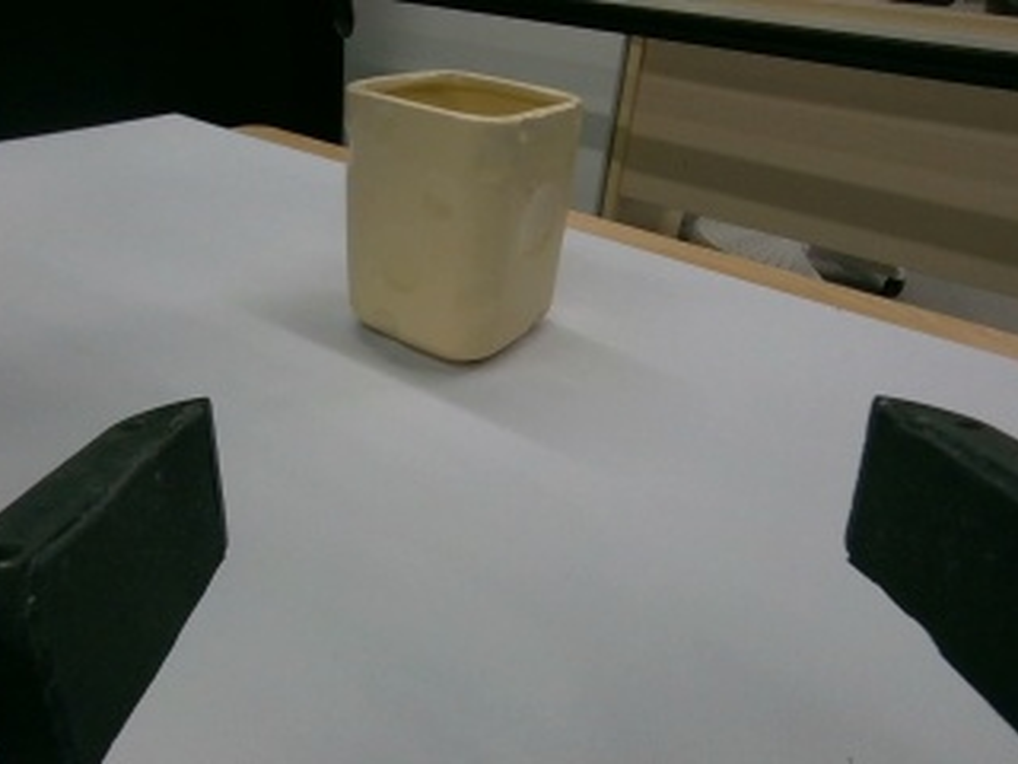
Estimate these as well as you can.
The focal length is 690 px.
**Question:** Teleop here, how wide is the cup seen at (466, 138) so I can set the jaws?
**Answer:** 0.095 m.

